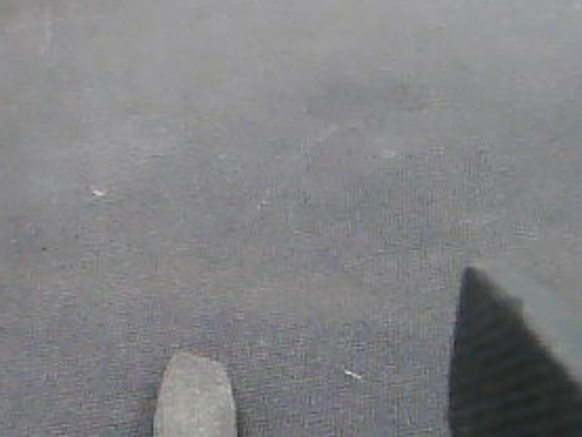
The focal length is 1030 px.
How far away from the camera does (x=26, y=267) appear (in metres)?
0.490

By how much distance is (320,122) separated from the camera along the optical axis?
22.79 inches

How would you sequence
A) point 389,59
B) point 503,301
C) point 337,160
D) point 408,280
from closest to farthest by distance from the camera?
point 503,301 < point 408,280 < point 337,160 < point 389,59

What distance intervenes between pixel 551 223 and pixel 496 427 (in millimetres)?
414

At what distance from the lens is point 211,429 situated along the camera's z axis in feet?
1.337

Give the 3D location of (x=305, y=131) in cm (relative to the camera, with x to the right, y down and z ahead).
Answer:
(0.8, -4.8, 57.4)

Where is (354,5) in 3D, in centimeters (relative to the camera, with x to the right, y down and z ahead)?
(4.3, -14.1, 68.3)

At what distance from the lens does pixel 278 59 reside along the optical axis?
632mm

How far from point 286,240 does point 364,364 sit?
0.082 meters

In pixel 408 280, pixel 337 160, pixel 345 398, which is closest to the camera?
pixel 345 398

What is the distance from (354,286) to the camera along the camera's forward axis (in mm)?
482

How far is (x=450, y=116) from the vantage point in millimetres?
583

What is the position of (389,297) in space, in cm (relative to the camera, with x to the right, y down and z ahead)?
(4.3, 3.4, 47.8)

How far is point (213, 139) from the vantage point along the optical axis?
1.867 feet

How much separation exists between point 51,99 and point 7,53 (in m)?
0.067

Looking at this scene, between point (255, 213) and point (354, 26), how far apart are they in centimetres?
19.5

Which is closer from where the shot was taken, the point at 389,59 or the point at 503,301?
the point at 503,301

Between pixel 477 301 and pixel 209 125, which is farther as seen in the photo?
pixel 209 125

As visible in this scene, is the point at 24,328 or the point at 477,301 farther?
the point at 24,328

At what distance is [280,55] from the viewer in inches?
25.06

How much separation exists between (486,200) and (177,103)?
183 mm

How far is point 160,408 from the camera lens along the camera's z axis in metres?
0.414

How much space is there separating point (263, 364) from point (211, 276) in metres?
0.057
